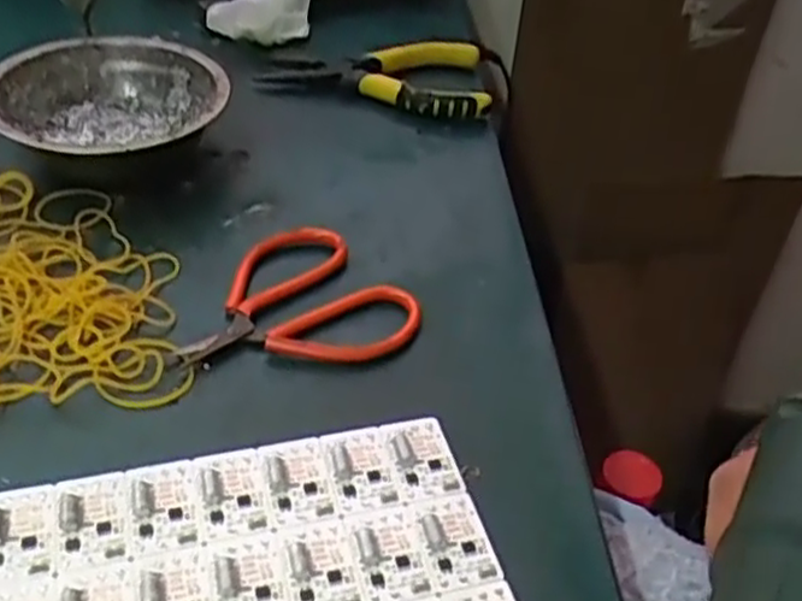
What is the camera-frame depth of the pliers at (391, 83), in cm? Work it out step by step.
Edges: (254, 78), (512, 92)
True size across the view ≈ 16.1 cm
Size in pixels = √((512 - 254)² + (92 - 78)²) = 258 px
Focal length ≈ 830 px
Depth = focal length · true size / size in pixels = 830 · 16.1 / 258 = 51.8 cm
